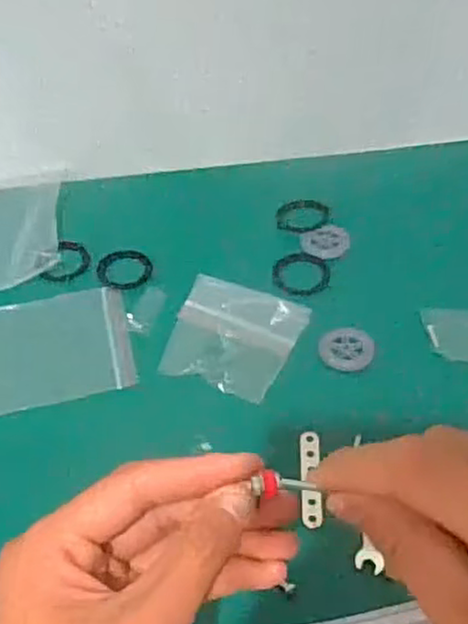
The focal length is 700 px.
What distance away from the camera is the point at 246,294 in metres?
0.456

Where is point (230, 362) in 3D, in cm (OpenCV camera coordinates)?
(-0.2, 3.0, 41.7)

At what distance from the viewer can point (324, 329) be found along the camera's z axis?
17.37 inches

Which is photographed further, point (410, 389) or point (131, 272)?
point (131, 272)

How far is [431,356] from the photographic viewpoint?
0.429m

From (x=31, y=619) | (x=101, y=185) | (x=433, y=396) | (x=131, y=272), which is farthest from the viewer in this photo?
(x=101, y=185)

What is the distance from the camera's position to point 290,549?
0.248 meters

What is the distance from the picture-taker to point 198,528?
0.225 meters

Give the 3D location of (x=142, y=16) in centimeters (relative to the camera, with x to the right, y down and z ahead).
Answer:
(-7.1, -22.4, 57.6)

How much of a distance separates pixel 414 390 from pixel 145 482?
0.224 m

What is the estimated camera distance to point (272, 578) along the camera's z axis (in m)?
0.244

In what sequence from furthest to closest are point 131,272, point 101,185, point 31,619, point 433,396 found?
point 101,185
point 131,272
point 433,396
point 31,619

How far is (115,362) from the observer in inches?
17.01

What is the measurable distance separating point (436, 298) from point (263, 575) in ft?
0.871

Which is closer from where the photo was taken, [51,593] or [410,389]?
[51,593]

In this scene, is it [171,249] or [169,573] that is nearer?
[169,573]

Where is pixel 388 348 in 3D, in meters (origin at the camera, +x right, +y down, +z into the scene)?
(0.093, 0.023, 0.433)

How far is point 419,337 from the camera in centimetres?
43.7

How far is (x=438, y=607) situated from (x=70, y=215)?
387 millimetres

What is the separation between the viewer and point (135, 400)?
16.40 inches

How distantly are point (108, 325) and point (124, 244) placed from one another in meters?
0.078

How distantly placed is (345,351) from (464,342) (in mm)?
72

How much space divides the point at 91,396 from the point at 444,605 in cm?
25.5
